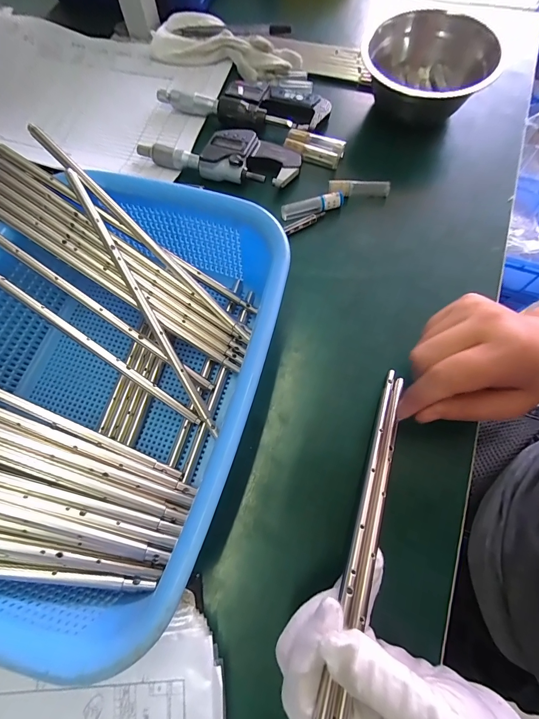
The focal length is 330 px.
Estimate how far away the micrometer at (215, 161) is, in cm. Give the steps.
Edge pixels: (137, 145), (302, 161)
Physical span ≈ 16.4 cm
Span in pixels = sqrt((302 - 137)^2 + (161 - 145)^2) = 166 px
Depth = focal length * physical span / span in pixels = 330 * 16.4 / 166 = 32.6 cm
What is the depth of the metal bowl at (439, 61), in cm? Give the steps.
Edge pixels: (361, 55), (502, 55)
Physical span ≈ 14.4 cm
Span in pixels = 502 - 361 = 141 px
Depth = focal length * physical span / span in pixels = 330 * 14.4 / 141 = 33.7 cm
